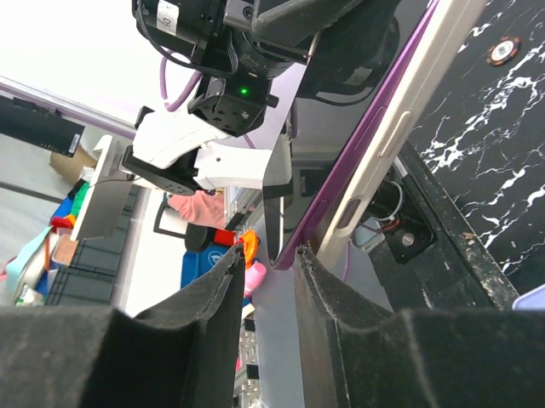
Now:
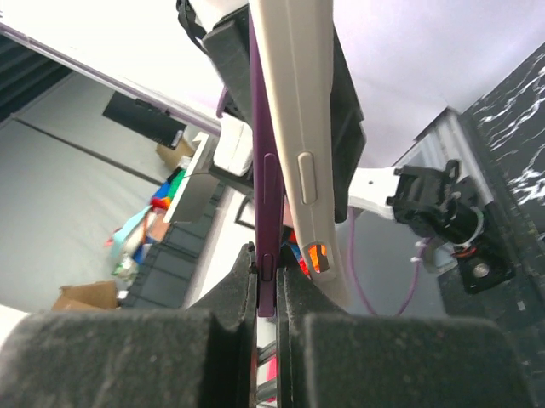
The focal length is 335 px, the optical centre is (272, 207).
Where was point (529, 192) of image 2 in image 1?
[438, 161]
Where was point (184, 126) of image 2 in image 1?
[81, 128]
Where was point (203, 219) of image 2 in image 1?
[116, 233]
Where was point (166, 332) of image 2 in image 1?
on the gripper
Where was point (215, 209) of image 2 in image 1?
[129, 220]
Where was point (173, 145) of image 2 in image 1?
[70, 152]
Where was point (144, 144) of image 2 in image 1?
[33, 156]
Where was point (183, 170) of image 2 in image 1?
[86, 182]
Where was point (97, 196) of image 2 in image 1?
out of view
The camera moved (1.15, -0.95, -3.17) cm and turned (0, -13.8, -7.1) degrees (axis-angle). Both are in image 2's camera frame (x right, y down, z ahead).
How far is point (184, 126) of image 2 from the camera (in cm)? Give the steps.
In image 1: (81, 128)
Lens distortion: small
With the camera's turn undone = (81, 128) rotated by (0, 13.8, 7.1) degrees = (186, 119)
Shift in y = 119 - 126 = -7 px, too small to triangulate
Depth by eye ≈ 93.9 cm
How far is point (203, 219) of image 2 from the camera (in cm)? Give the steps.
In image 1: (116, 233)
Lens distortion: small
With the camera's turn undone = (116, 233) rotated by (0, 13.8, 7.1) degrees = (204, 218)
Shift in x = 204 - 203 = 1 px, too small to triangulate
Depth by eye ≈ 271.6 cm
